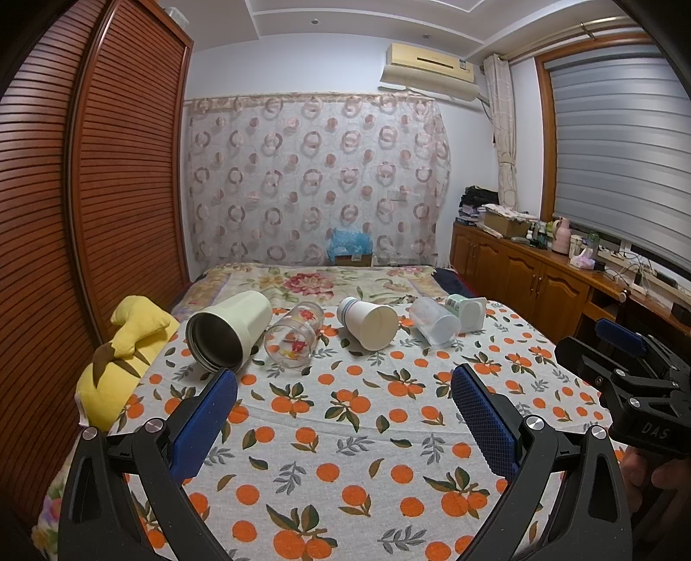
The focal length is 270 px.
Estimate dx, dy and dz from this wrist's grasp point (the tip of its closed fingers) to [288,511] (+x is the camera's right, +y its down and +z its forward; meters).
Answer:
(-0.047, 0.144, 0.030)

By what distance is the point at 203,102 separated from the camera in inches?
63.61

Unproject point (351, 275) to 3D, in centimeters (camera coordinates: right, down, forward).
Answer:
(3.6, -10.4, 151.8)

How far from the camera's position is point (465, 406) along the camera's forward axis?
0.094m

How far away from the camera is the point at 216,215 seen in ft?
6.711

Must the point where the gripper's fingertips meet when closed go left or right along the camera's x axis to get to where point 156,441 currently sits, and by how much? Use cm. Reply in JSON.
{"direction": "left", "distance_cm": 5.5}

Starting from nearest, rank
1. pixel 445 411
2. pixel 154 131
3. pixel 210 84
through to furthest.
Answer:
pixel 445 411, pixel 154 131, pixel 210 84

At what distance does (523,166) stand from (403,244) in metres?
1.352

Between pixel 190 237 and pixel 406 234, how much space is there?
6.395 ft

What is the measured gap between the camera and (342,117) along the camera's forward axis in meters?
1.871

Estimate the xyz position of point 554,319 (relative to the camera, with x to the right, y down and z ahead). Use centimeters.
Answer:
(118.8, 14.7, 115.9)

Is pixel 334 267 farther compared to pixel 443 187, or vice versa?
pixel 443 187

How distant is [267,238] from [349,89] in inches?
59.68

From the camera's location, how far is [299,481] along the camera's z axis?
0.191 m

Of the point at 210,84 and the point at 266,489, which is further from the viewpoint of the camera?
the point at 210,84

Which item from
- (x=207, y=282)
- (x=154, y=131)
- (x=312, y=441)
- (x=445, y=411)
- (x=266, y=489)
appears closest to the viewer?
(x=266, y=489)

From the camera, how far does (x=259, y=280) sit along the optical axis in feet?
4.438

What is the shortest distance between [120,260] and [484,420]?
42.23 inches

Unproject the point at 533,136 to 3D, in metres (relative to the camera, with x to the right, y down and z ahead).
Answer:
(1.555, -1.299, 1.490)

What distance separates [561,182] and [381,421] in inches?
88.11

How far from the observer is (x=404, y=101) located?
1.835 m

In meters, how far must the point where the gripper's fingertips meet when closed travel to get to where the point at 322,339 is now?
0.291

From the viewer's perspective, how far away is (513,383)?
30.4 cm

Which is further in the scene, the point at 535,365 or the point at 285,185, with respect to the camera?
the point at 285,185

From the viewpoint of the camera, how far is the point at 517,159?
1767 mm

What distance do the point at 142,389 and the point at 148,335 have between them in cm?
34.0

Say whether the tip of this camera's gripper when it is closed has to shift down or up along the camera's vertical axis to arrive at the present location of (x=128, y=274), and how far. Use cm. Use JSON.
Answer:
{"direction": "up", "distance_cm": 10.6}
